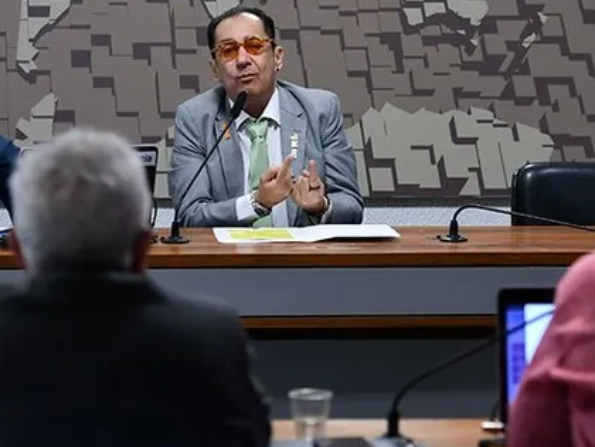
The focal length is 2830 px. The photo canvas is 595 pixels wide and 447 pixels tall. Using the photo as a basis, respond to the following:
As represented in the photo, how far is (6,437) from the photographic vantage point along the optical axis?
312 cm

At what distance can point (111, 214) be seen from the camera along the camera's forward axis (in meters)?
3.30

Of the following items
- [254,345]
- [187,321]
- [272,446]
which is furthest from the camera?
[254,345]

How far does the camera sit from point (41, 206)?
3.31 m

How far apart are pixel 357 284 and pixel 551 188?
4.48 feet

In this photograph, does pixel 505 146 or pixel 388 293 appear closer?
pixel 388 293

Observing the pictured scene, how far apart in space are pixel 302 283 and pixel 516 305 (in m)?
2.14

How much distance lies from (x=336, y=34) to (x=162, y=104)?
64 centimetres

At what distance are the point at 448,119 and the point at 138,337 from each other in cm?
649

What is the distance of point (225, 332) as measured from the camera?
322 centimetres

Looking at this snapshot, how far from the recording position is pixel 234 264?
642 cm

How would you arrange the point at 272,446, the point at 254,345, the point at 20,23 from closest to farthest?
1. the point at 272,446
2. the point at 254,345
3. the point at 20,23

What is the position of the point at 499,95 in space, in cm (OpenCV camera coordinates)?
(69, -43, 961)

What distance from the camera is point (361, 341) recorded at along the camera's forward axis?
6591 mm

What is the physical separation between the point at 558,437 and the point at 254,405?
608 millimetres

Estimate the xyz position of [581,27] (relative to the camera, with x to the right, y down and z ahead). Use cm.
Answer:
(97, -67, 969)

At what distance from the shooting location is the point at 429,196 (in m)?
9.60

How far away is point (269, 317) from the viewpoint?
647 centimetres

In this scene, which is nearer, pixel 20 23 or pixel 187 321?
pixel 187 321

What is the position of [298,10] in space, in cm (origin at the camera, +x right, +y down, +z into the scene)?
(0, -71, 946)

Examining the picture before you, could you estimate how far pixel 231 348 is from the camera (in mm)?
3217

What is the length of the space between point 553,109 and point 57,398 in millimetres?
6682

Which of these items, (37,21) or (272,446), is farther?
(37,21)
